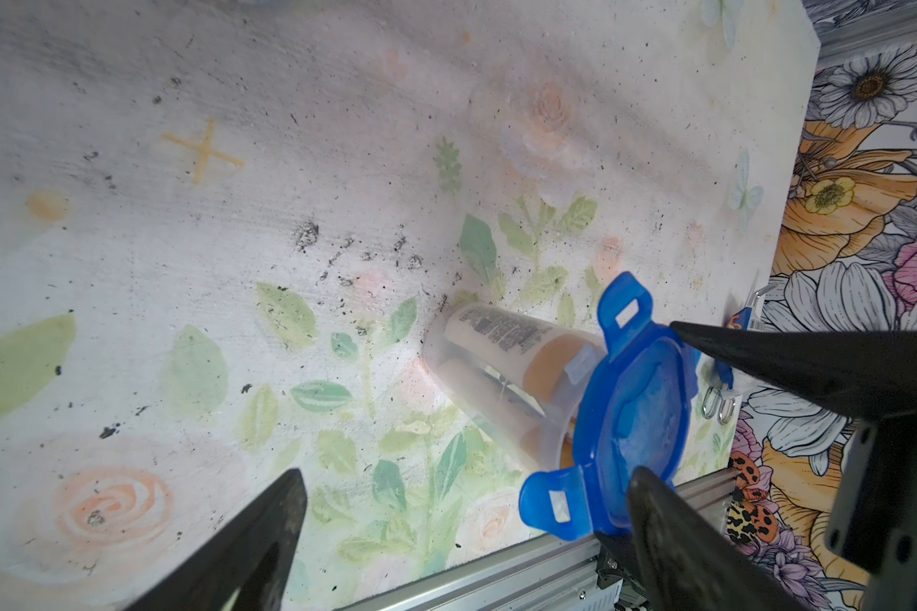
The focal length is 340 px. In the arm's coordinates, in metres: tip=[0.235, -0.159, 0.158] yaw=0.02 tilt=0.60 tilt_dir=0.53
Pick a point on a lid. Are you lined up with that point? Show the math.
Lid: at (633, 418)
Going straight down, the gripper lands at: (350, 339)
Offset right in the picture ≈ 0.084 m
Offset up in the picture ≈ -0.008 m
Picture right, in the arm's axes = (cos(yaw), sin(yaw)) = (cos(0.02), sin(0.02)) = (1.000, 0.020)
Picture up, in the arm's axes = (-sin(yaw), cos(yaw)) = (-0.020, 1.000)
Move = offset right × picture right + offset up × picture up = 0.084 × (1.000, 0.020) + (-0.008) × (-0.020, 1.000) = (0.084, -0.006) m
New position = tip + move = (0.235, -0.159) + (0.084, -0.006) = (0.319, -0.165) m
Distance to move = √(0.084² + (-0.006)²) = 0.084 m
Lined up (within 0.02 m)? 0.084 ≥ 0.02, so no
